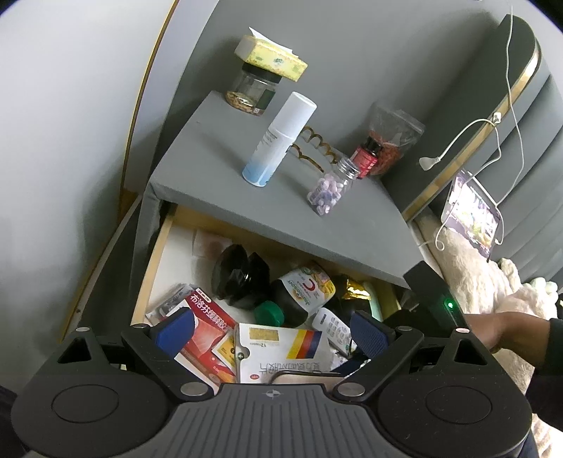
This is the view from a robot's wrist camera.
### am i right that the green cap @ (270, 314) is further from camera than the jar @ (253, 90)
no

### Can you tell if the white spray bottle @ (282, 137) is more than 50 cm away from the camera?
no

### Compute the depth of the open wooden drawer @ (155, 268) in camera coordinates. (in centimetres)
24.9 cm

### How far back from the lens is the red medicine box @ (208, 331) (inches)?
10.4 in

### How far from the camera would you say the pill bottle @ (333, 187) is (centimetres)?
31.1 cm

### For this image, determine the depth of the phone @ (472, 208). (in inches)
18.9 in

